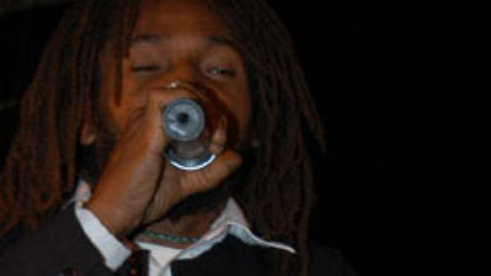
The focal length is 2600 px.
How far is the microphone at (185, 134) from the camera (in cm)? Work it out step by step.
Opposite edges: (179, 98), (194, 171)
True span across the line of sight ≈ 6.0 cm
Span in the image = √((194 − 179)² + (171 − 98)²) = 75 px
Depth = focal length × true span ÷ span in the image = 2600 × 6.0 ÷ 75 = 208.0 cm
